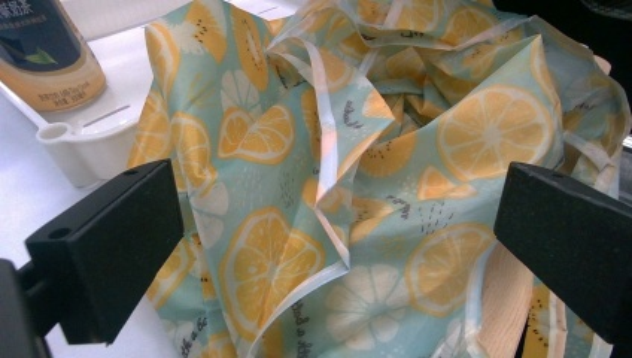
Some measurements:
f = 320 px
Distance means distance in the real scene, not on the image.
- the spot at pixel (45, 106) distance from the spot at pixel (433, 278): 27.7cm
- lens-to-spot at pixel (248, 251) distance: 12.7cm
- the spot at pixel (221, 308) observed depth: 12.2cm
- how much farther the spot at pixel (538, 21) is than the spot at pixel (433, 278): 7.8cm
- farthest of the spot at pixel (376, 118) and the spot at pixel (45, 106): the spot at pixel (45, 106)
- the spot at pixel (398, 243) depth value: 14.7cm
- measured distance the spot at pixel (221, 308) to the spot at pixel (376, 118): 10.4cm
